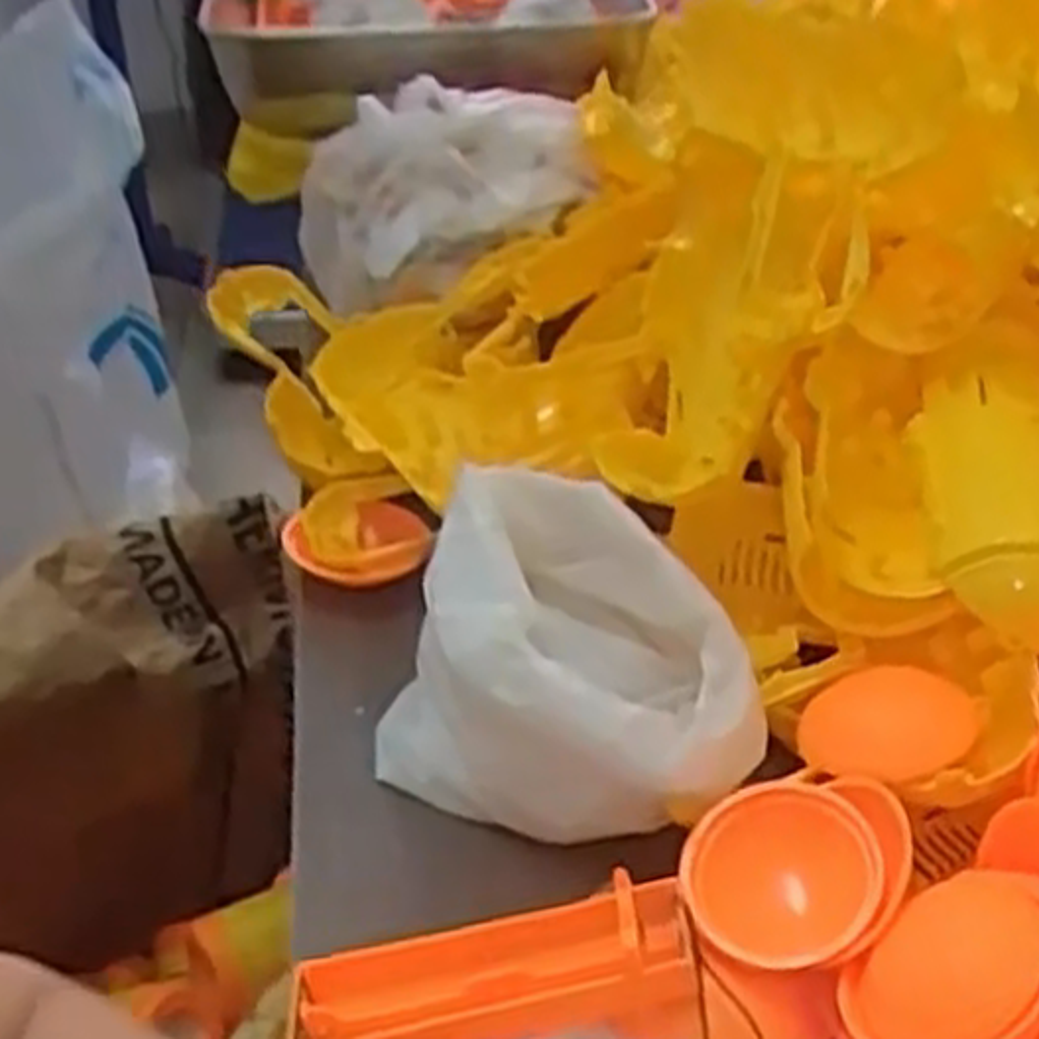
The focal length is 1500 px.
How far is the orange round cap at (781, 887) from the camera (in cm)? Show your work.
Edges: (679, 875), (884, 875)
Real span ≈ 5.9 cm
Span in the image = 884 - 679 = 205 px
Distance from the camera = focal length × real span / span in the image = 1500 × 5.9 / 205 = 43.2 cm
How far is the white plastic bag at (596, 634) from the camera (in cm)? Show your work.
Edges: (375, 728), (768, 728)
Real span ≈ 12.9 cm
Span in the image = 768 - 375 = 393 px
Distance from the camera = focal length × real span / span in the image = 1500 × 12.9 / 393 = 49.2 cm
